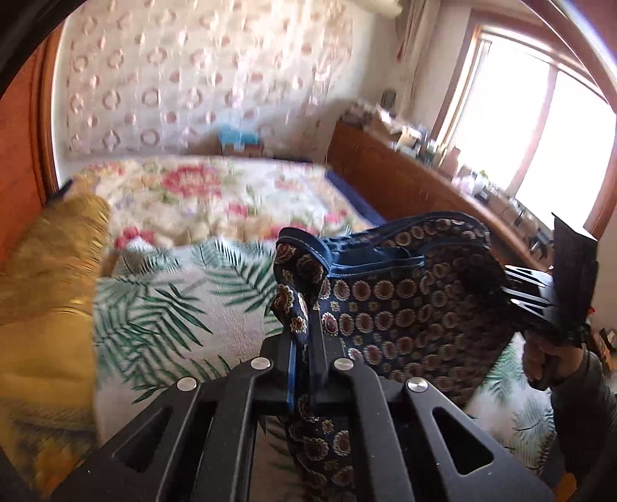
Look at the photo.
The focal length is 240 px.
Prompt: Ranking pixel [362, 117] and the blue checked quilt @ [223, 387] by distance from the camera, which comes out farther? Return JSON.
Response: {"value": null}

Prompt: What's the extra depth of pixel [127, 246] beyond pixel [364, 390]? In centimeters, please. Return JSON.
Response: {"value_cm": 39.7}

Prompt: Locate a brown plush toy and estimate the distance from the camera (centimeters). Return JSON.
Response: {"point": null, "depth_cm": null}

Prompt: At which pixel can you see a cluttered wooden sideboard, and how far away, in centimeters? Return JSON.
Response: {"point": [405, 181], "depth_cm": 146.2}

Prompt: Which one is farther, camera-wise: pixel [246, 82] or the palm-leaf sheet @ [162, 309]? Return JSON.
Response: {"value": "pixel [246, 82]"}

